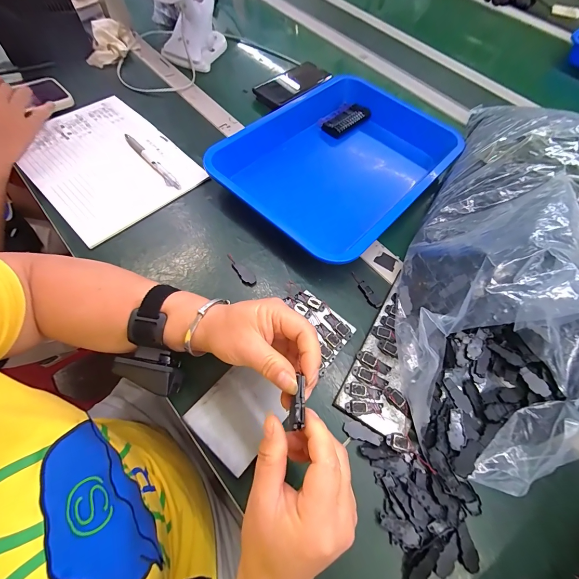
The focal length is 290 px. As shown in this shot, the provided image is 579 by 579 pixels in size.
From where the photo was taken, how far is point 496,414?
1.030ft

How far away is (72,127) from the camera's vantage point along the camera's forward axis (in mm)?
491

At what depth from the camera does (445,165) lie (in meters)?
0.443

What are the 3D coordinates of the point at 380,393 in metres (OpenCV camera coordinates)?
(0.099, 0.114, 0.317)

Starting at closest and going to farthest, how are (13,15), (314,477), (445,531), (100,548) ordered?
(314,477) < (100,548) < (445,531) < (13,15)

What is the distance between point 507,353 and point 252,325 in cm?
29.7

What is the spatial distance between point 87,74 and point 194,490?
79.0 centimetres

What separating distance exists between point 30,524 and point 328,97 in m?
0.652

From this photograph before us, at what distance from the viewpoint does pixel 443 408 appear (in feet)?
1.028

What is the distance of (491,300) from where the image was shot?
224 millimetres

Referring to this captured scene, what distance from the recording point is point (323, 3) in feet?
2.769

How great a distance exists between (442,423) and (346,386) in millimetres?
103

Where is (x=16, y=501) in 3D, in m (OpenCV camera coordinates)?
(-0.180, 0.140, 0.192)

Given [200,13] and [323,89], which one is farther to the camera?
[200,13]

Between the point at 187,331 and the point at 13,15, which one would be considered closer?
the point at 187,331

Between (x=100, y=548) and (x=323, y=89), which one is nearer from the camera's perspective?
(x=100, y=548)

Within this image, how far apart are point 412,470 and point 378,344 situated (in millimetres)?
127

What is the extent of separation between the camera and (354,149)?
50.2 cm

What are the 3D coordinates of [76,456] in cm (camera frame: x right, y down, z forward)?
(-16.9, 13.3, 23.1)

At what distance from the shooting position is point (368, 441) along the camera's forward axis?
0.296 metres

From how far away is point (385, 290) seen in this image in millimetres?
380

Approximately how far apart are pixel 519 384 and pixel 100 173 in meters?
0.651

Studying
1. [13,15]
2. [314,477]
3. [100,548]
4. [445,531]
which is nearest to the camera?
[314,477]
